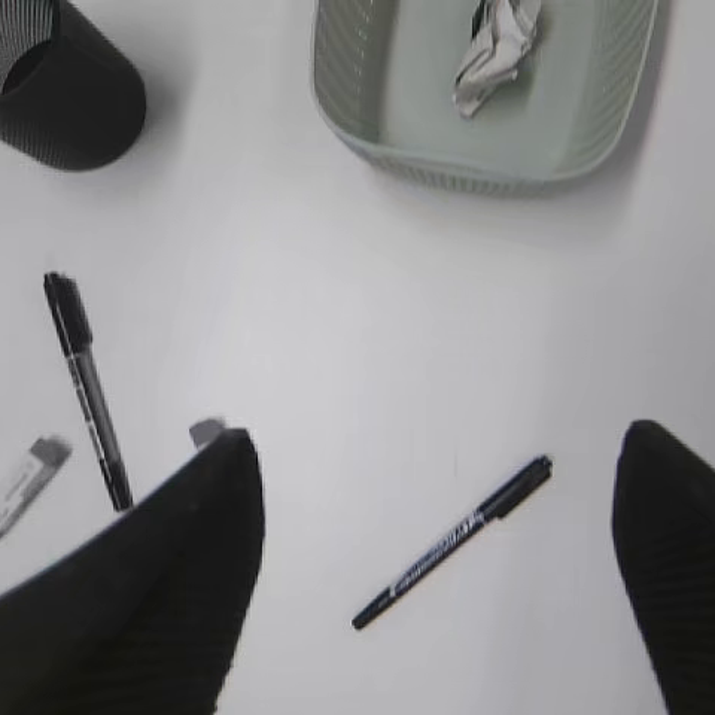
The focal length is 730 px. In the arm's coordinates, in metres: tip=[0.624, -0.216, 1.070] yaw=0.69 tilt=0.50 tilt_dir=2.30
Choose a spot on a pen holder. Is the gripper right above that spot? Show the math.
Pen holder: pixel (55, 93)
Going straight down, the gripper lands at: (447, 413)
Gap right in the image ≈ -0.179 m
Gap up in the image ≈ 0.153 m
Image right, in the arm's axes = (cos(yaw), sin(yaw)) = (cos(0.69), sin(0.69)) = (0.771, 0.637)
Image up, in the arm's axes = (-sin(yaw), cos(yaw)) = (-0.637, 0.771)
Move = gap right × image right + gap up × image up = -0.179 × (0.771, 0.637) + 0.153 × (-0.637, 0.771) = (-0.235, 0.004) m
Goal = tip + move = (0.624, -0.216) + (-0.235, 0.004) = (0.389, -0.212) m
Length of the move = √((-0.235)² + 0.004²) = 0.235 m
Lined up (within 0.02 m)? 0.235 ≥ 0.02, so no
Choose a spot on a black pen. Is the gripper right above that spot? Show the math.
Black pen: pixel (496, 507)
Going straight down, the gripper lands at: (447, 413)
Gap right in the image ≈ 0.027 m
Gap up in the image ≈ -0.051 m
Image right, in the arm's axes = (cos(yaw), sin(yaw)) = (cos(0.69), sin(0.69)) = (0.771, 0.637)
Image up, in the arm's axes = (-sin(yaw), cos(yaw)) = (-0.637, 0.771)
Move = gap right × image right + gap up × image up = 0.027 × (0.771, 0.637) + (-0.051) × (-0.637, 0.771) = (0.053, -0.022) m
Goal = tip + move = (0.624, -0.216) + (0.053, -0.022) = (0.677, -0.238) m
Length of the move = √(0.053² + (-0.022)²) = 0.057 m
Lined up (within 0.02 m)? 0.057 ≥ 0.02, so no
